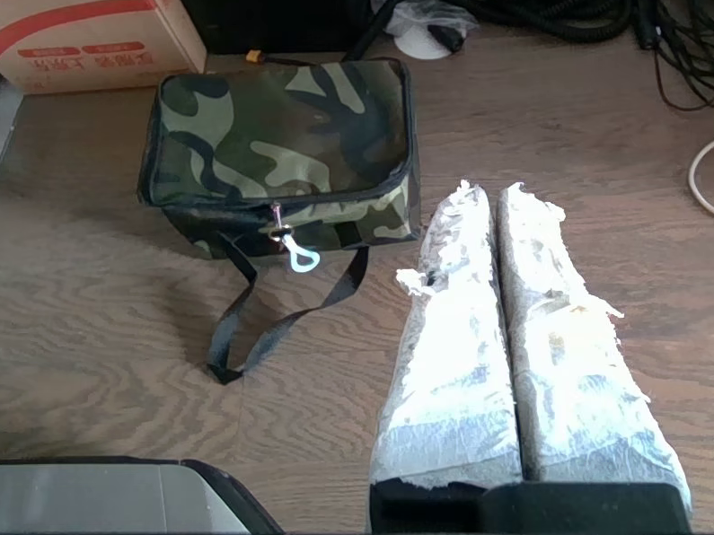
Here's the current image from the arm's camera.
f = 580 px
Report the longest visible dimension of the camouflage lid near 274,133. Answer in inches. Roughly is fine.
about 12 inches
How far does the camouflage lid near 274,133 sit from the bag near 278,169, in inches? Roughly is fine.
about 2 inches
What is the distance between the camera and the bag near 278,169, in inches? Roughly is fine.
about 26 inches
